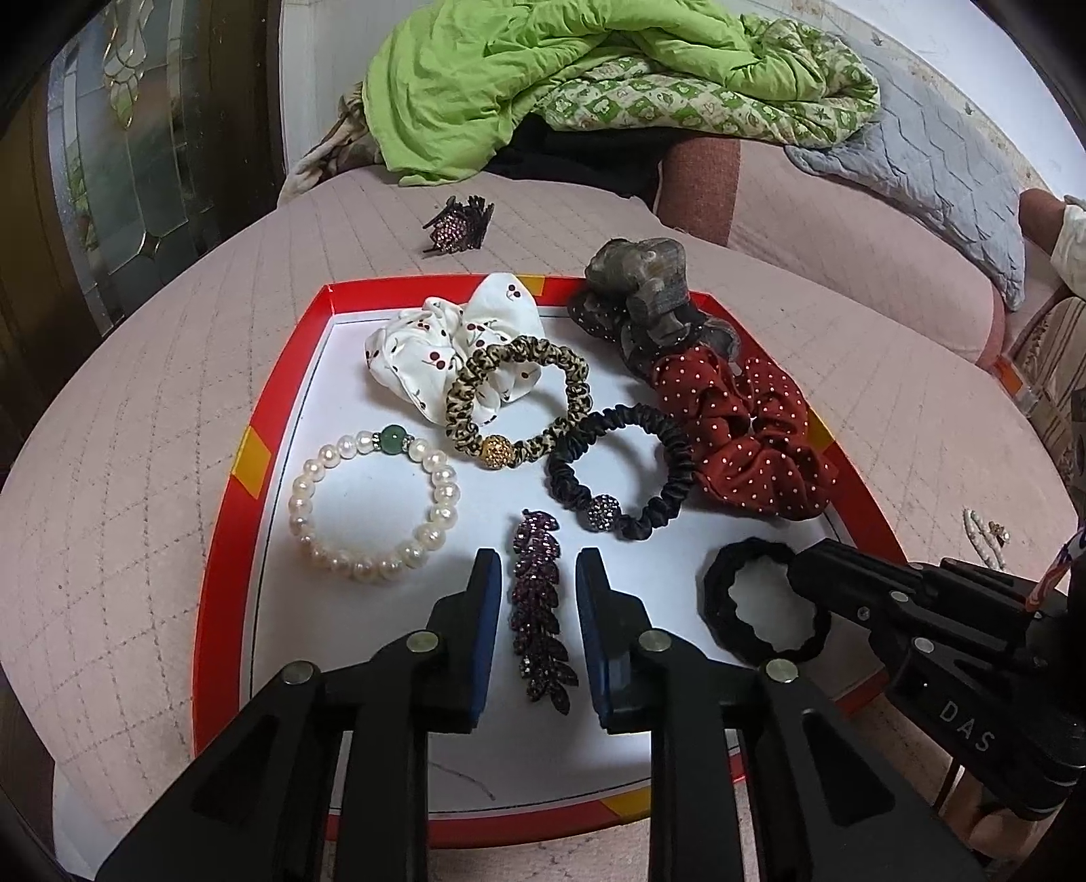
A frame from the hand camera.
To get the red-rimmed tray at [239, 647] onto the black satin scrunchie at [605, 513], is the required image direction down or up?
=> Up
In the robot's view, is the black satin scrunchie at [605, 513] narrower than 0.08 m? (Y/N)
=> Y
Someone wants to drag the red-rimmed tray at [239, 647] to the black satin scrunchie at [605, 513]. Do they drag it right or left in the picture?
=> Right
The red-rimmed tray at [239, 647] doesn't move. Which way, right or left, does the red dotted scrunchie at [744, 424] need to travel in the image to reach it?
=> Left
